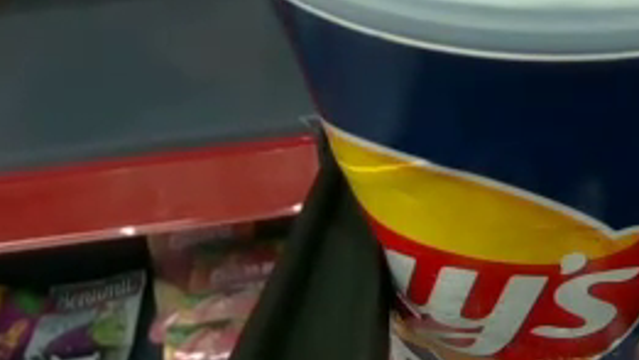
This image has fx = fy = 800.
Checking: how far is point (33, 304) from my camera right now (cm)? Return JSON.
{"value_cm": 87.3}
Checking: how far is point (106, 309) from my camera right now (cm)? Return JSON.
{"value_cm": 84.6}
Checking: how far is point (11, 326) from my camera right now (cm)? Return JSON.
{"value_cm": 85.4}
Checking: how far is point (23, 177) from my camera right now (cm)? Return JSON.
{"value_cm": 40.3}
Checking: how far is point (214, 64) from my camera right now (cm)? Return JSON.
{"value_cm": 44.3}
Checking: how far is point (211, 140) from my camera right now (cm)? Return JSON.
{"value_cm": 39.8}
